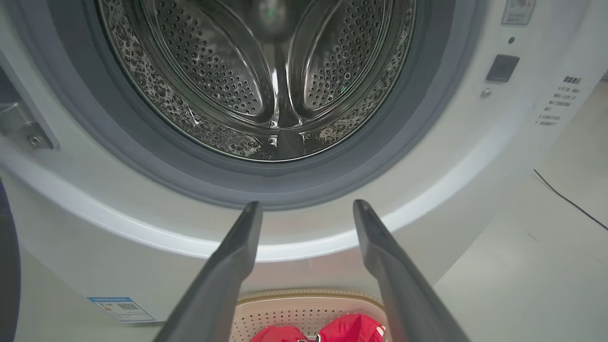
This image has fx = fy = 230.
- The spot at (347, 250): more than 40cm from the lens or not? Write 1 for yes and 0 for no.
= 0
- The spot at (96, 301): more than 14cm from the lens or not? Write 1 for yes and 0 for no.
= 1
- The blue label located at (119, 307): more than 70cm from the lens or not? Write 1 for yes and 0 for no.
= 0
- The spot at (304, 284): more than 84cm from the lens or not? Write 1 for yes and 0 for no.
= 0
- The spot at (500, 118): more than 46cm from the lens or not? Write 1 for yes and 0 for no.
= 0
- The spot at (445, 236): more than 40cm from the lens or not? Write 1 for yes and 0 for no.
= 0
